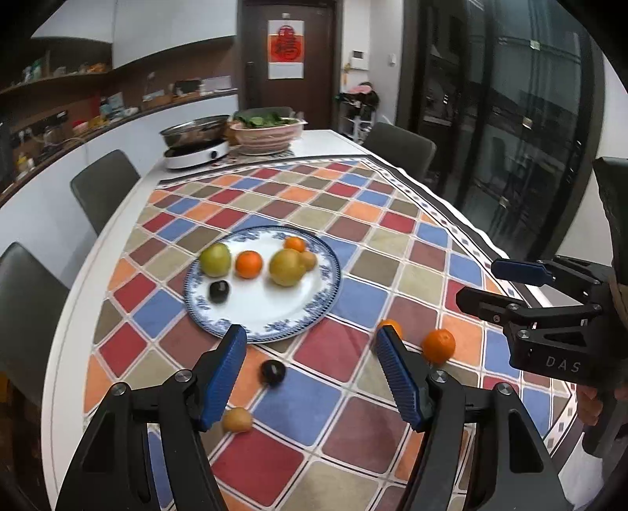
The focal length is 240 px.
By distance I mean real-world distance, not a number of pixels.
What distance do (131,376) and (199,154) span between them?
679 mm

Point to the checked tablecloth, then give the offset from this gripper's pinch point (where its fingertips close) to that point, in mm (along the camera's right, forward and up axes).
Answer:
(353,219), offset (81, 321, 125)

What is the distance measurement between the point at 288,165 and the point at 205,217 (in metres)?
0.331

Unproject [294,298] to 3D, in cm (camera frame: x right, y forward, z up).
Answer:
(-2.1, 30.5, -4.0)

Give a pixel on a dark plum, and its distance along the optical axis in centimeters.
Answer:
(273, 373), 21.4 centimeters

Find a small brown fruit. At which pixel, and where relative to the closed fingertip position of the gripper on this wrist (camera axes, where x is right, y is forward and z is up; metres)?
[237,420], offset (-0.065, 0.045, -0.099)

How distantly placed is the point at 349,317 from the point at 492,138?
4.751 ft

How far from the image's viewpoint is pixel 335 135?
3.367 feet

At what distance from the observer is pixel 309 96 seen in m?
1.962

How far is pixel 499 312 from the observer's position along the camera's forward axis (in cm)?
10.5

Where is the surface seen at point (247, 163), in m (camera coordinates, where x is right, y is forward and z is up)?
(-0.202, 0.696, 0.328)

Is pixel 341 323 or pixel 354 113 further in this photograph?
pixel 354 113

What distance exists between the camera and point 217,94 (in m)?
1.433

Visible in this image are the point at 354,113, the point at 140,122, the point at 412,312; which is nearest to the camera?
the point at 412,312

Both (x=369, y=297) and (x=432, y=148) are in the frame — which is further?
(x=432, y=148)

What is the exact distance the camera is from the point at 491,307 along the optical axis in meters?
0.112

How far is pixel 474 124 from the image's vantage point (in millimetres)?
1049

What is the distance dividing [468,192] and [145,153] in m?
2.403

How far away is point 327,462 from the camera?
6.53 inches

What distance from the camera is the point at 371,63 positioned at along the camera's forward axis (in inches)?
64.20

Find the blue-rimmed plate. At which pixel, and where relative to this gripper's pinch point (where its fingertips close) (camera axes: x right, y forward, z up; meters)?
(327, 293), offset (0.021, 0.169, 0.002)
